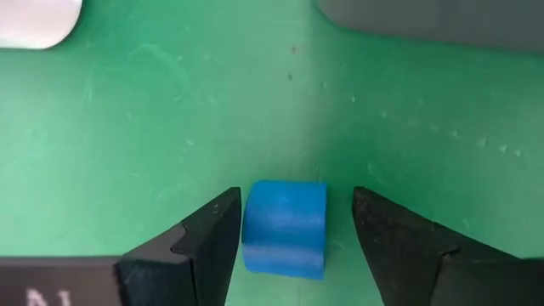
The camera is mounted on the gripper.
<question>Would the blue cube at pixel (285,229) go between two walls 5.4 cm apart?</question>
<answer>Yes.</answer>
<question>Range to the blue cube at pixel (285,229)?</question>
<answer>The camera is 94 mm from the blue cube at pixel (285,229).</answer>
